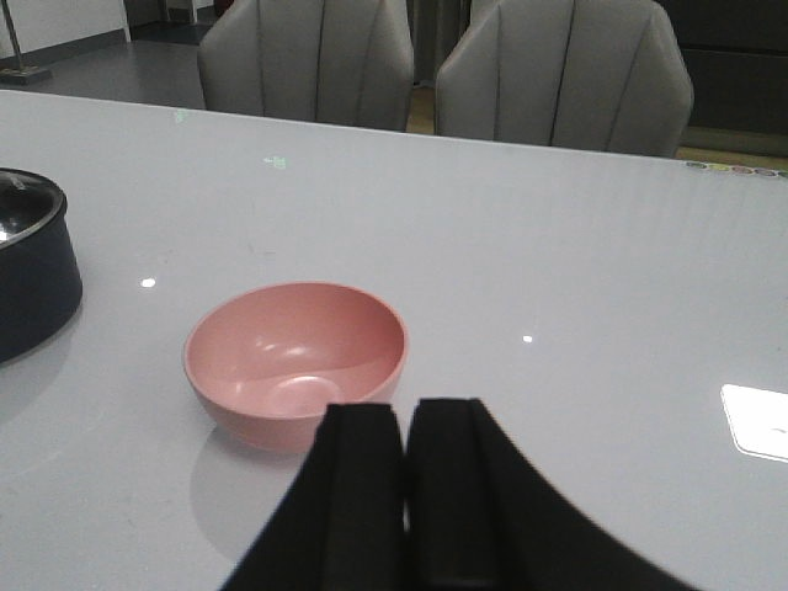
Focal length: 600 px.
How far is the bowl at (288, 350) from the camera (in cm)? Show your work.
Real size: about 13.3 cm
Edge pixels: (207, 410), (385, 304)
Size in the image = sqrt((385 - 207)^2 + (410 - 304)^2) = 207 px
Depth = focal length * real size / size in the image = 600 * 13.3 / 207 = 38.6 cm
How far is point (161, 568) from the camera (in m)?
0.303
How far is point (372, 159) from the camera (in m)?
0.793
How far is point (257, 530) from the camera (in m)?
0.322
